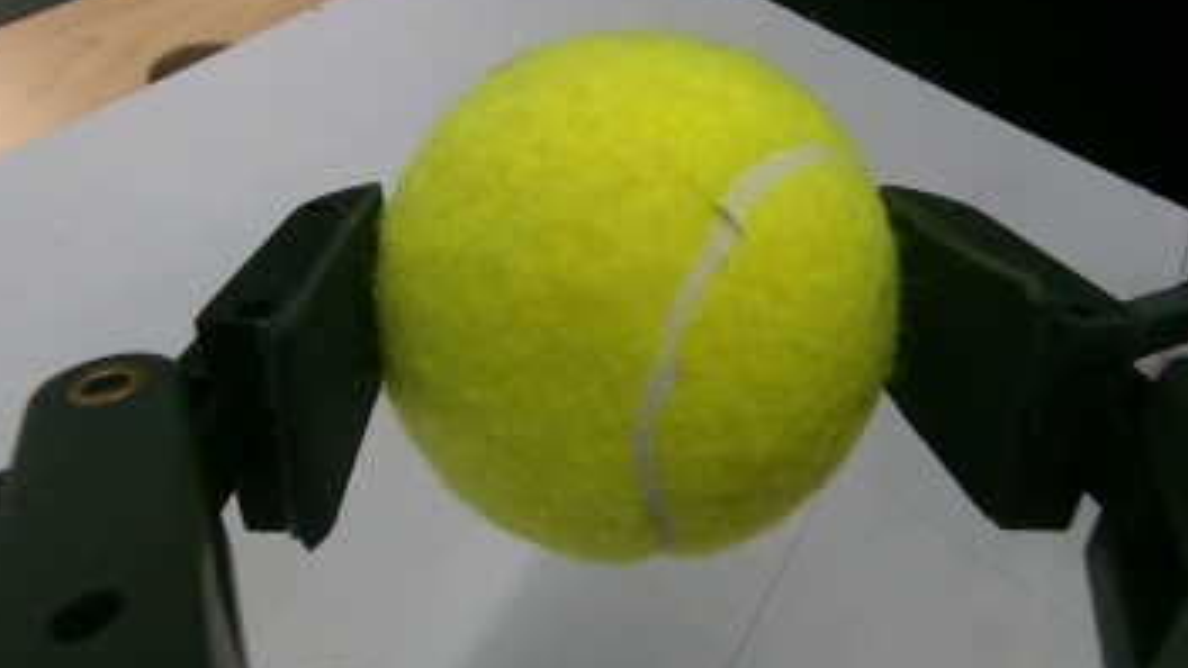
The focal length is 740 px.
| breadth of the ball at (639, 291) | 0.055 metres |
